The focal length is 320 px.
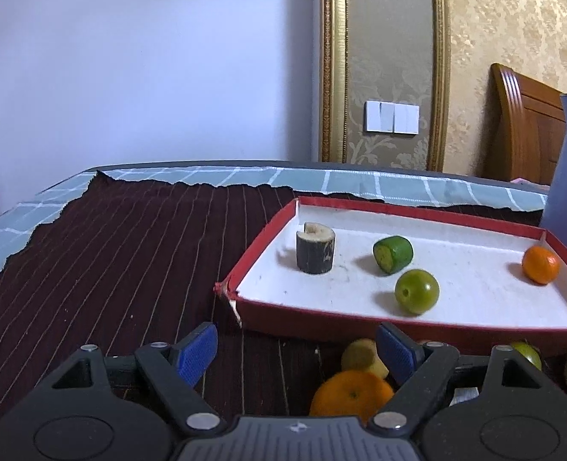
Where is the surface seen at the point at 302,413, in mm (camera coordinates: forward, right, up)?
(154, 10, -100)

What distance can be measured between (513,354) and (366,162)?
34.77 inches

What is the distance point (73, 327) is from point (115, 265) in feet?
0.320

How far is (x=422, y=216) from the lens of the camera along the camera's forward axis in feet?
1.091

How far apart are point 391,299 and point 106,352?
222mm

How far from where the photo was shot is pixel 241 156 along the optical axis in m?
0.961

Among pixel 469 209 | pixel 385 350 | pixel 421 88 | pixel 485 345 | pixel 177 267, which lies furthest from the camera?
pixel 421 88

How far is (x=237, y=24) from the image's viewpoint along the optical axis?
0.797 meters

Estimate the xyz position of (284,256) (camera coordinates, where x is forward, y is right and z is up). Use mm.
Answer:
(301, 1, -24)

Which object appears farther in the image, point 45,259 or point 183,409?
point 45,259

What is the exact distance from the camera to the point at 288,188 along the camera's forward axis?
18.79 inches

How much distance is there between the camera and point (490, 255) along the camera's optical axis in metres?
0.300

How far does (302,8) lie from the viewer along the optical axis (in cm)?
78.1

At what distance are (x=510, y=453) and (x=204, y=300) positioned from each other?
0.776 feet

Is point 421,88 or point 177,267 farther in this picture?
point 421,88

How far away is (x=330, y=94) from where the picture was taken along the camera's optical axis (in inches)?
31.72

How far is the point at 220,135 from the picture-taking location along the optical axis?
92.9cm

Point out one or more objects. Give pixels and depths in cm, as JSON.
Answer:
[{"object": "yellowish fruit", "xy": [360, 353], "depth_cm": 16.5}, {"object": "checked blue cloth", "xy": [343, 183], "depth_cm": 53.9}, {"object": "red tray", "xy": [462, 332], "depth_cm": 16.3}]
